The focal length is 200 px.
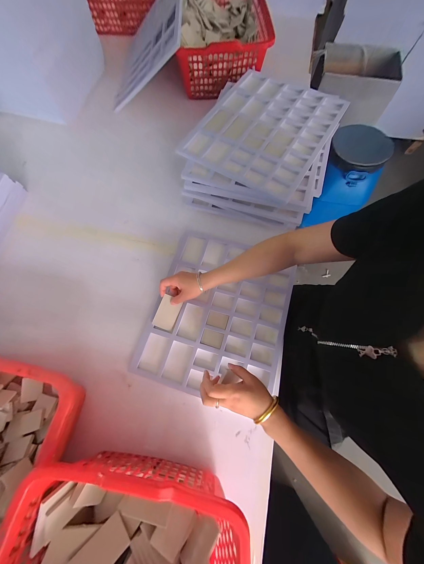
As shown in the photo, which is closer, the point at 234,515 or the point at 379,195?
the point at 234,515

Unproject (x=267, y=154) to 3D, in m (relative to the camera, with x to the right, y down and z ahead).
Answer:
(0.148, -0.344, 0.531)

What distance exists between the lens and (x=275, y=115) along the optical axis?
0.568 meters

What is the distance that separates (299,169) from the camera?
1.698 ft

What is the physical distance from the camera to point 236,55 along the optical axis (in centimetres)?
64.2

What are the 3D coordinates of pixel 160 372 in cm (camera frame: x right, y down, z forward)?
(-12.8, 22.4, 49.0)

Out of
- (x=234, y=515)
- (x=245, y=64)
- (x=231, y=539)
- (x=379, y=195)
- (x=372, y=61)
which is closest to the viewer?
(x=234, y=515)

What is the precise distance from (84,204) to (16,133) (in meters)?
0.387

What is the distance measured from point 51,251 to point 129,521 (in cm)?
66.7

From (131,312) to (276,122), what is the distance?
68.6 centimetres

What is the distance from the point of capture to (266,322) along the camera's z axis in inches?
20.40

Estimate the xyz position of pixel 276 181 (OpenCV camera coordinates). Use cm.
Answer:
(16.6, -26.0, 51.3)

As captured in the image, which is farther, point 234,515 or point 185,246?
point 185,246

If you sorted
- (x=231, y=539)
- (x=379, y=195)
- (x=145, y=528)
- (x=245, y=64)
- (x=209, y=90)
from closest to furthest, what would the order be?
1. (x=231, y=539)
2. (x=145, y=528)
3. (x=245, y=64)
4. (x=209, y=90)
5. (x=379, y=195)

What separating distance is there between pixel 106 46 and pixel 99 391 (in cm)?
144.7

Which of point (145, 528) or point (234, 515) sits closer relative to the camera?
point (234, 515)

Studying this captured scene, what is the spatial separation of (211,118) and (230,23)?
1.736 ft

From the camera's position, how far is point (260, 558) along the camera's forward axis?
393 mm

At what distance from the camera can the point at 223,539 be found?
0.354 m

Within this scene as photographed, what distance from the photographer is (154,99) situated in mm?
697

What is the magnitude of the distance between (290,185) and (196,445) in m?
0.676

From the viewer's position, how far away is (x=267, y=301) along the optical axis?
536 millimetres

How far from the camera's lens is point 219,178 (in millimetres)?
536
